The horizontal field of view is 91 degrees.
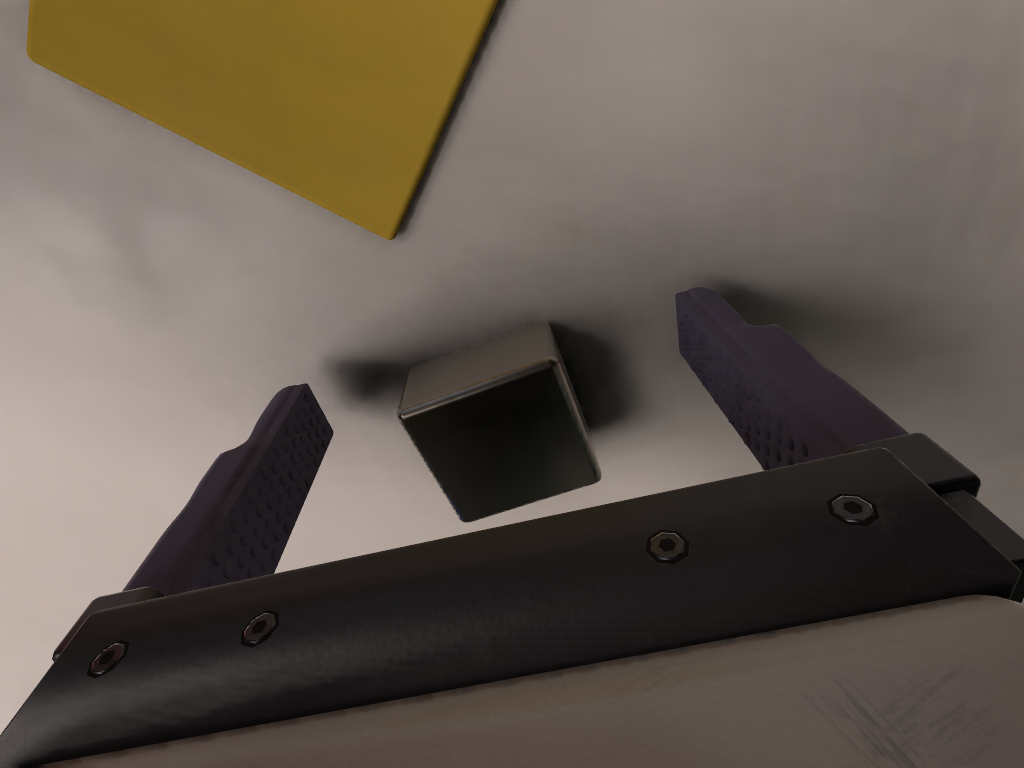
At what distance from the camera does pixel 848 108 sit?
0.437 feet

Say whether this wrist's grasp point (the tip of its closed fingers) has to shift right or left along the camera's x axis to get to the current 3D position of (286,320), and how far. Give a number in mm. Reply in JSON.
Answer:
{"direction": "left", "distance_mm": 65}

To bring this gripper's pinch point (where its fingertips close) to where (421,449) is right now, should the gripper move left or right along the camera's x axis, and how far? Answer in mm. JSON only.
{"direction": "left", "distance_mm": 22}

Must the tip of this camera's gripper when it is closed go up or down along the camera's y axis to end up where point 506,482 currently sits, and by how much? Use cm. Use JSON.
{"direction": "down", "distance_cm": 3.6}

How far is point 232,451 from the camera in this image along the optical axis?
12.6 cm

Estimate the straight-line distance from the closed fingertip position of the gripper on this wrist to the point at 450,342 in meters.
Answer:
0.020

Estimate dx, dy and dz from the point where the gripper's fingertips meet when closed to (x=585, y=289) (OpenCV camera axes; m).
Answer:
(0.028, -0.024, 0.003)

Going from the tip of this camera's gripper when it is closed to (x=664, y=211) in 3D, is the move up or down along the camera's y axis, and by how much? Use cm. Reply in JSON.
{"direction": "up", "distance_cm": 4.5}

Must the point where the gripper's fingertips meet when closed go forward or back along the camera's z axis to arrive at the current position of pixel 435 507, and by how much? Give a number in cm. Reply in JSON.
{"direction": "forward", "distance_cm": 4.8}

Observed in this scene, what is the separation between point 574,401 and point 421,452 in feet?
0.158

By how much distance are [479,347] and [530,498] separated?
0.051 meters

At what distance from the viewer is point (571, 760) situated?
0.042 m

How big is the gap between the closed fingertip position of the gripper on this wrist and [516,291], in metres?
0.025

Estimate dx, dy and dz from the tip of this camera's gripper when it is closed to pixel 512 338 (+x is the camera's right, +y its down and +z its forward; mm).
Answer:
(6, -9, 3)

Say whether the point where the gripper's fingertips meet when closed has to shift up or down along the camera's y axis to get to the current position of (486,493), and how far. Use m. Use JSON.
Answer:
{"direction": "down", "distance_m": 0.040}

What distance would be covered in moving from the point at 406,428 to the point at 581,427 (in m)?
0.052

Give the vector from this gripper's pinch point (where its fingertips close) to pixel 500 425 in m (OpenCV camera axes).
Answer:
(0.002, 0.017, -0.006)

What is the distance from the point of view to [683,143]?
0.445 ft

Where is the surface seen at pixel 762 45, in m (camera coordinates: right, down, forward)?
(0.062, -0.084, 0.125)

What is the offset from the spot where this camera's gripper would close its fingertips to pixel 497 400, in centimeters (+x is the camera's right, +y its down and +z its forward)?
(0.1, 1.0, -1.0)
